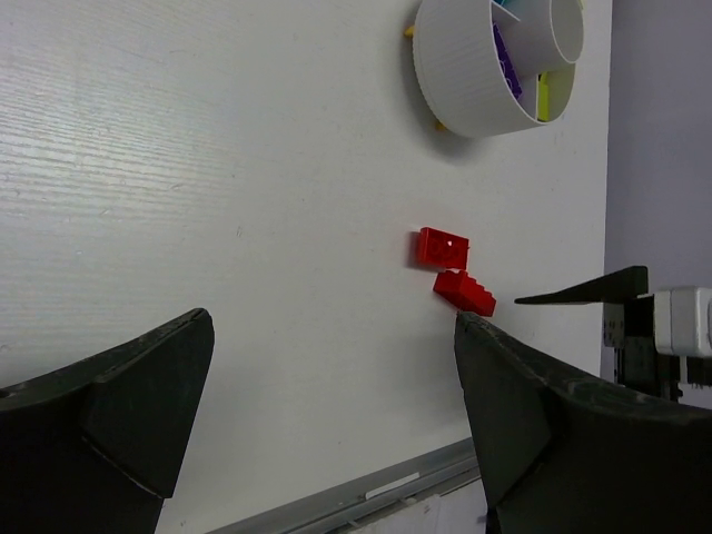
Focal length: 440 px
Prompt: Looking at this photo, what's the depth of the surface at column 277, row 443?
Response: 321 millimeters

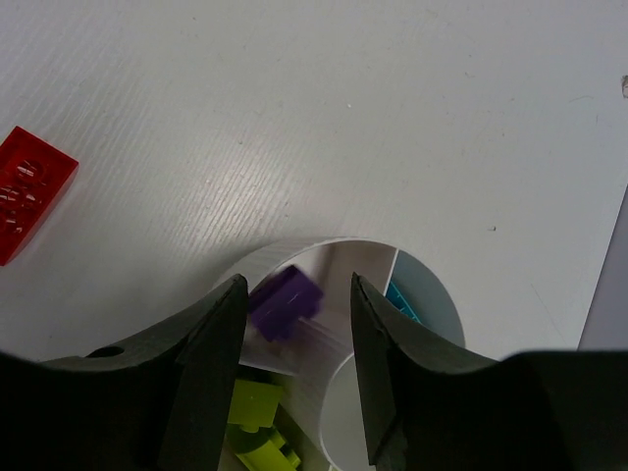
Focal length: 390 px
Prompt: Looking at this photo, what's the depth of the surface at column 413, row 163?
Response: 317 millimeters

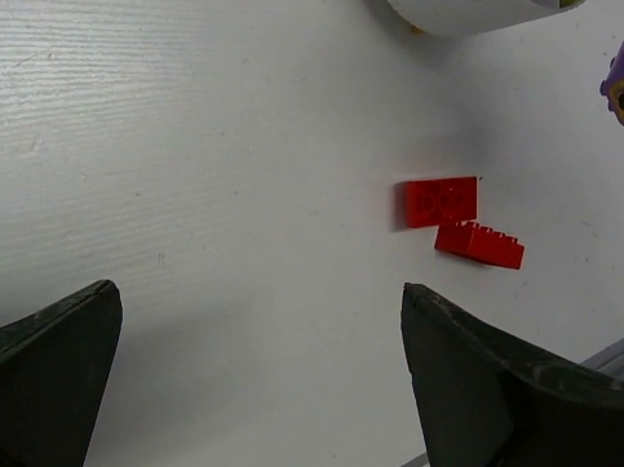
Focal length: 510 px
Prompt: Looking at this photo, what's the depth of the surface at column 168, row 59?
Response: 264 millimeters

